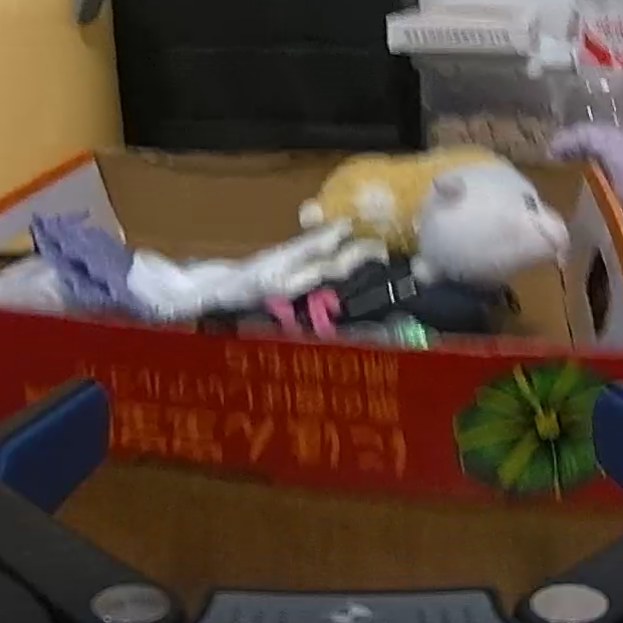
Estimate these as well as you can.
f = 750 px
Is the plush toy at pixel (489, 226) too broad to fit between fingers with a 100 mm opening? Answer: no
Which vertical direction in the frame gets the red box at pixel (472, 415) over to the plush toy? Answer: up
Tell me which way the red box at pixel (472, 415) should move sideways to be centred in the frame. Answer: left
